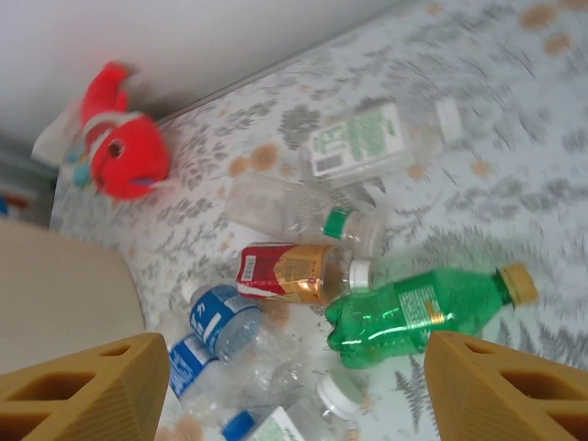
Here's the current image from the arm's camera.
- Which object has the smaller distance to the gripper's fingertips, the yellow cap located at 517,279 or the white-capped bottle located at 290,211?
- The yellow cap.
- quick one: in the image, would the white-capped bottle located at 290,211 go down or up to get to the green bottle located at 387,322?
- Down.
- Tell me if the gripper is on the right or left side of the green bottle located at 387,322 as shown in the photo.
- Left.
